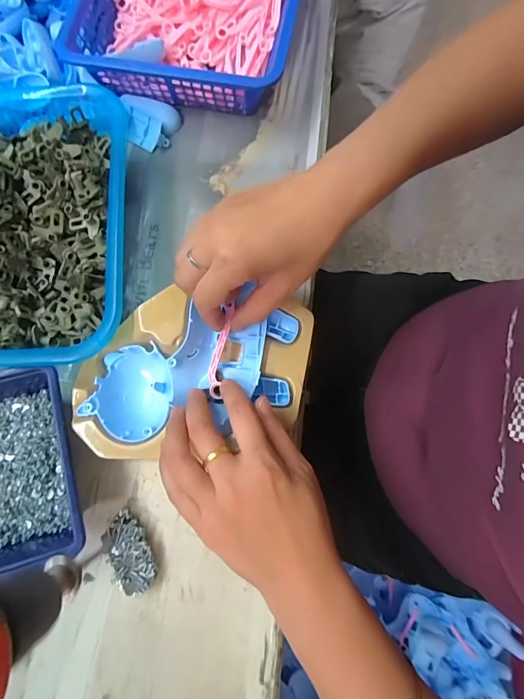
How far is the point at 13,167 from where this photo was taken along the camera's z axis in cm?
29.1

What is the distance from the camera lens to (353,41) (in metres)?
1.01

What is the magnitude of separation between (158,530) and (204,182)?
32.9cm

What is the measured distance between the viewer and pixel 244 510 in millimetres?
216

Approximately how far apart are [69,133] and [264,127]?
19.4 centimetres

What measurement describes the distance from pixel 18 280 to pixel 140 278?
0.344 feet

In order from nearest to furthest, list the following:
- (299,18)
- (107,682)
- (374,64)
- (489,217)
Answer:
(107,682) → (299,18) → (374,64) → (489,217)

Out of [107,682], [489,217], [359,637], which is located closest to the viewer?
[359,637]

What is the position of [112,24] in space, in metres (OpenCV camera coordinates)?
(-0.163, -0.348, 0.362)

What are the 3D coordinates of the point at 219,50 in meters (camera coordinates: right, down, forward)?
(-0.048, -0.316, 0.369)

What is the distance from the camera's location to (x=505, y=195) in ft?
3.73

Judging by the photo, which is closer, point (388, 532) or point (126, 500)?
point (126, 500)

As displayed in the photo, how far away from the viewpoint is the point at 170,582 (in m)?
0.28

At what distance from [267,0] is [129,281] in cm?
31.6

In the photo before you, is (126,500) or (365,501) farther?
(365,501)

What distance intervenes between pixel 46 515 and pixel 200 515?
0.14 m

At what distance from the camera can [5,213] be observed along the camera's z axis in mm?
284

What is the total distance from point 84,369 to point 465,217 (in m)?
1.21

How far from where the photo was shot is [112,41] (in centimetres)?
36.6

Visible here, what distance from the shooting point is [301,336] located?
297 millimetres

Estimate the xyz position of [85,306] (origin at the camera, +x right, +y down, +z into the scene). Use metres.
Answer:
(-0.152, -0.037, 0.289)

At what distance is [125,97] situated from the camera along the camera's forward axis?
359 millimetres

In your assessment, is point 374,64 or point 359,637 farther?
point 374,64
